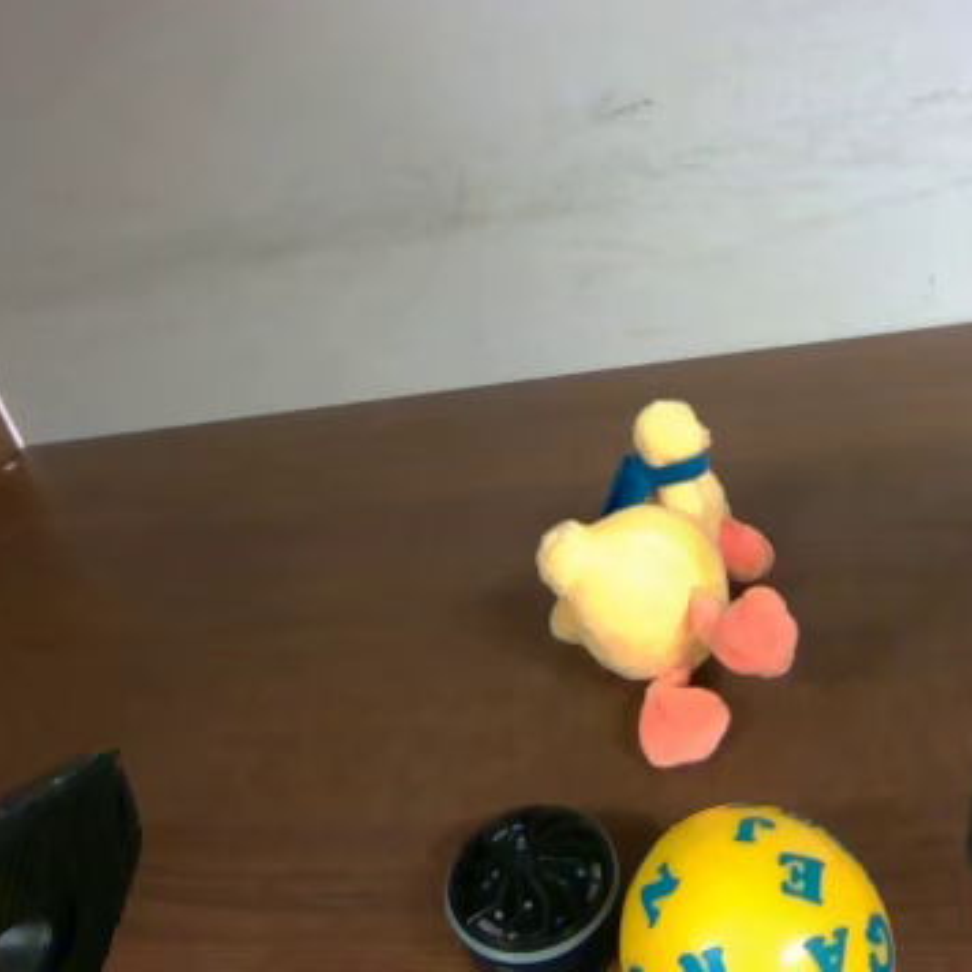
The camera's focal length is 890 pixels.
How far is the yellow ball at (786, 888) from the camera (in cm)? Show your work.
Physical size: about 6.0 cm
Edges: (629, 888), (875, 888)
Size in the image = 875 - 629 = 246 px
Distance from the camera = focal length * physical size / size in the image = 890 * 6.0 / 246 = 21.7 cm
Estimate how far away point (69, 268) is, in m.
0.65
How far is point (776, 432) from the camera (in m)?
0.51
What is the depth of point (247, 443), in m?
0.65
